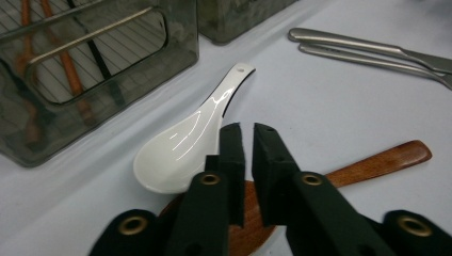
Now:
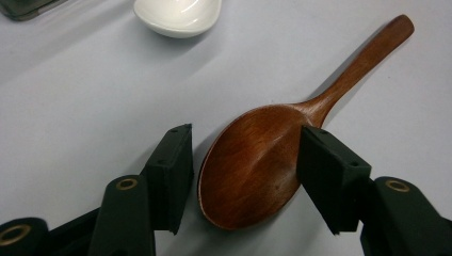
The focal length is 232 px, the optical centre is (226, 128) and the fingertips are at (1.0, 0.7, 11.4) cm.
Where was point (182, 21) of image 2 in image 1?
[181, 172]
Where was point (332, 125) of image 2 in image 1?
out of view
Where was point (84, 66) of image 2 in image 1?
[82, 217]
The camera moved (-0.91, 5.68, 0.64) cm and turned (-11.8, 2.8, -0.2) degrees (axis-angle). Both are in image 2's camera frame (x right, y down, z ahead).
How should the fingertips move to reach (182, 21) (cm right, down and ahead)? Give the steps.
Same point in image 1: (181, 172)
Lens distortion: small
Corrected for the turn = (181, 172) rotated by (11.8, -2.8, 0.2) degrees = (170, 124)
Disparity in y = 124 - 21 = 103 px
Pixels from centre = 124 - 128 = -4 px
Depth = (focal length * move down - pixels from centre * move ahead) / disparity = (232 * 5.68 - (-4) * 0.64) / 103 = (1317.76 - (-2.56)) / 103 = 1320.32 / 103 = 12.8 cm
Right of the camera = (x - centre x) * depth / focal length = (182 - 226) * 12.8 / 232 = -2.4 cm
Down from the camera = (y - centre y) * depth / focal length = (21 - 128) * 12.8 / 232 = -5.9 cm
Offset = (right, down, depth) - fingertips = (-2.4, -5.9, 12.8) - (1.0, 0.7, 11.4) = (-3.4, -6.6, 1.4) cm
Between the fingers? no
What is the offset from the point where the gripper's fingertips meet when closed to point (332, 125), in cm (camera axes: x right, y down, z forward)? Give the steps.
Same point in image 1: out of view, so can't triangulate
Depth by eye ~ 12.3 cm
Right of the camera = (x - centre x) * depth / focal length = (332 - 226) * 12.3 / 232 = 5.6 cm
Down from the camera = (y - centre y) * depth / focal length = (125 - 128) * 12.3 / 232 = -0.2 cm
Offset = (right, down, depth) - fingertips = (5.6, -0.2, 12.3) - (1.0, 0.7, 11.4) = (4.6, -0.9, 0.9) cm
Between the fingers? maybe
